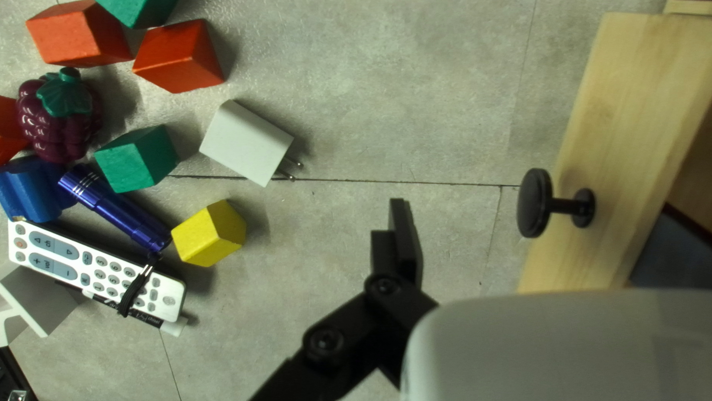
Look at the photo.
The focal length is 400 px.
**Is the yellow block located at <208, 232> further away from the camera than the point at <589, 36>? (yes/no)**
Yes

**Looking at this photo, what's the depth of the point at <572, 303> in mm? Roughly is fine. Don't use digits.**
Seventy-nine millimetres

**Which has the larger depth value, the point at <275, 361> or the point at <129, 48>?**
The point at <275, 361>

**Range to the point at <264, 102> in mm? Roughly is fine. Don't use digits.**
Two hundred eighty-one millimetres

